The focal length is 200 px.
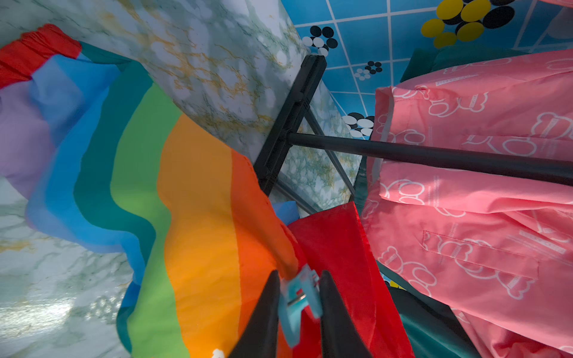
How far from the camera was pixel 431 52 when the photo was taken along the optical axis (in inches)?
13.28

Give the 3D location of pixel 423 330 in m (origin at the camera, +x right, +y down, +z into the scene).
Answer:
(0.208, 0.248, 0.327)

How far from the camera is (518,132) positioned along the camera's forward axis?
217mm

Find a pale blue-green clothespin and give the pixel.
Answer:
[299, 297]

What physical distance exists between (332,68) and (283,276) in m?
0.463

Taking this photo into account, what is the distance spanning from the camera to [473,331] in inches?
10.15

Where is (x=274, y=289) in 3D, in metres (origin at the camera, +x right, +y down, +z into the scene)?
(-0.009, 0.046, 0.080)

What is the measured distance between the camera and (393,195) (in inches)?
9.29

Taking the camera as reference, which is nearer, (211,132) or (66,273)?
(66,273)

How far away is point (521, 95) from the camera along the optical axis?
0.213m

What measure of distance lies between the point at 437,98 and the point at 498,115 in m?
0.064

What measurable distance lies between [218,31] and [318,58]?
0.232m

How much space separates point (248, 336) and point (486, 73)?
0.325 metres

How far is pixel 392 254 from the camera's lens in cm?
27.9

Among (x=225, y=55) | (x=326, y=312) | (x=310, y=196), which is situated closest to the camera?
(x=326, y=312)

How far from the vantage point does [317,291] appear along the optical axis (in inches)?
3.30

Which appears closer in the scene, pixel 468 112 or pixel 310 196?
pixel 468 112

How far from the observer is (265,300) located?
7.4 cm
